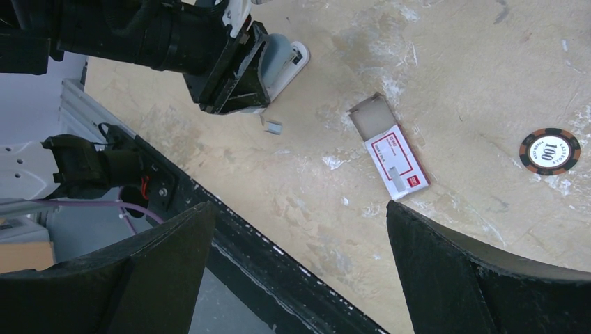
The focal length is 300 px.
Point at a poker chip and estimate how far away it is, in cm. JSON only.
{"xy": [550, 147], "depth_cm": 24.8}
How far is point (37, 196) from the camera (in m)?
0.378
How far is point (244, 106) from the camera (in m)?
0.338
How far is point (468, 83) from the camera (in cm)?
27.5
